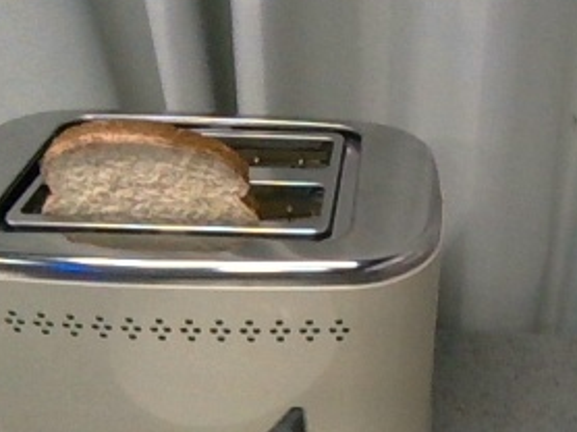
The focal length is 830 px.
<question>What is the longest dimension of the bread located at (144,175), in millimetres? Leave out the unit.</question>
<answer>90</answer>
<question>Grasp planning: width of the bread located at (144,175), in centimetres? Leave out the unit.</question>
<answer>4.5</answer>
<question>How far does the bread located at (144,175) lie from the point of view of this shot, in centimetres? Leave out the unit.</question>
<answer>36.9</answer>
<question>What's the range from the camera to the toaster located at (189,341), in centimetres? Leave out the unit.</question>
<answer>37.6</answer>
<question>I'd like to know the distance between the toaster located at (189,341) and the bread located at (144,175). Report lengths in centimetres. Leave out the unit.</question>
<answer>7.8</answer>
